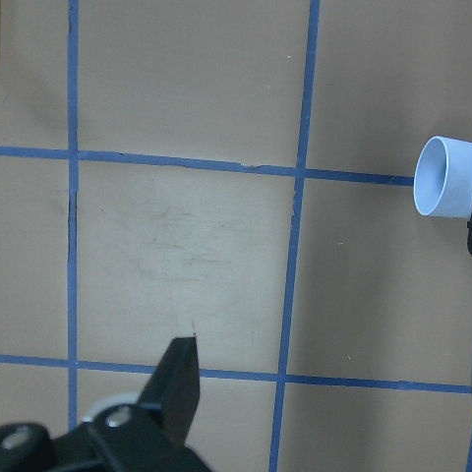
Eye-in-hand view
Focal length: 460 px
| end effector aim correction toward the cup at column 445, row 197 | 11.5 centimeters to the right, 1.7 centimeters up |
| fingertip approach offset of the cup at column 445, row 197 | 27.8 centimeters |
